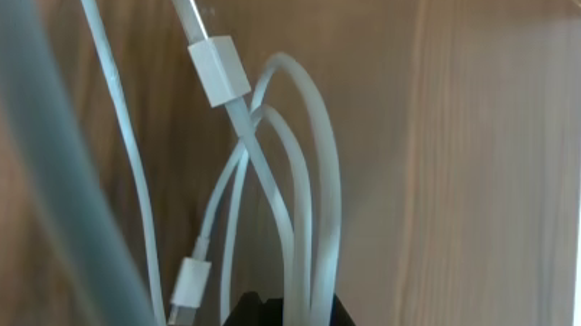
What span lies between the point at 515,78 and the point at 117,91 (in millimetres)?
325

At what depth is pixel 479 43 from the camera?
12.81 inches

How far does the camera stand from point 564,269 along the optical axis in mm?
477

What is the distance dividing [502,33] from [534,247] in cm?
19.6

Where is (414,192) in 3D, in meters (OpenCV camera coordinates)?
(0.074, 0.018, 0.283)

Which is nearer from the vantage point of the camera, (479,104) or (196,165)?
(196,165)

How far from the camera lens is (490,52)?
0.338 metres

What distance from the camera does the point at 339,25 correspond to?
0.226 metres

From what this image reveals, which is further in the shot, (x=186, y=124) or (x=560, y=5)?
(x=560, y=5)

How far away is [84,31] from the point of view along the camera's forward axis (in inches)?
5.62

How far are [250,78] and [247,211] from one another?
0.053 meters

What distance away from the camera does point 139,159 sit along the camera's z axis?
157 mm

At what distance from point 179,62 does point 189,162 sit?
0.036m

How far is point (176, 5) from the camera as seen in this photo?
0.164 metres

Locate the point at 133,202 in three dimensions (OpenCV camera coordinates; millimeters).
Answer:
(-53, 13, 157)

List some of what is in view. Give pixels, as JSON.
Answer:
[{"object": "white cable", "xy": [306, 194]}]

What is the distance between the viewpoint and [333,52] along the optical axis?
0.224 metres

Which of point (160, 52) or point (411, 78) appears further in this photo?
point (411, 78)
